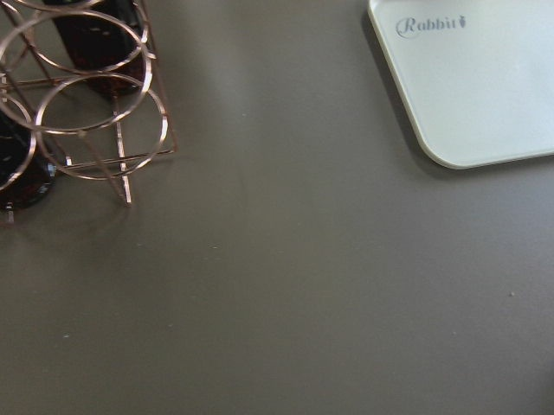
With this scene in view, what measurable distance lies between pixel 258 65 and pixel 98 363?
0.295 metres

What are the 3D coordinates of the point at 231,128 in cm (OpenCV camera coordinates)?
(-4.2, -7.4, 36.6)

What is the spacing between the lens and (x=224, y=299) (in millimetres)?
311

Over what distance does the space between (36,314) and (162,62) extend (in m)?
0.243

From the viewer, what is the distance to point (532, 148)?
394 millimetres

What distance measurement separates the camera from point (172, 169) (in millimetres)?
344

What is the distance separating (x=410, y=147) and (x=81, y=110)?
30.1 cm

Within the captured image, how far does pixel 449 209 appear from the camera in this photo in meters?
0.364

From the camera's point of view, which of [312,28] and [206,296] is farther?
[312,28]

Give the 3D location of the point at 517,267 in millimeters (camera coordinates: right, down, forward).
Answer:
(210, 51, 352)

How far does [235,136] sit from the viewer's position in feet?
1.193

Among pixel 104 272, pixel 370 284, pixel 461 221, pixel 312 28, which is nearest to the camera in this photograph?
pixel 104 272

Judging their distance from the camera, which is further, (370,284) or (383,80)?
(383,80)

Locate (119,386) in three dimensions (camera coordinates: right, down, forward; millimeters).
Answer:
(-110, 124, 281)

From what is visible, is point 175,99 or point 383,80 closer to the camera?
point 175,99

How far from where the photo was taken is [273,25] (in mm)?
415

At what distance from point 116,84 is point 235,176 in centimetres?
13.0

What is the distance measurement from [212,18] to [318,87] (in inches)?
5.12

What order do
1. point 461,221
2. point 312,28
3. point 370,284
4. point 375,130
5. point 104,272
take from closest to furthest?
point 104,272, point 370,284, point 461,221, point 375,130, point 312,28

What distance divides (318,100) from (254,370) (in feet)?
0.817

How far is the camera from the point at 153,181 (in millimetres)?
338

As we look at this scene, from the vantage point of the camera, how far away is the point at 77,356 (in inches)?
11.20

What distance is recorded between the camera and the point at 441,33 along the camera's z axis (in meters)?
0.429
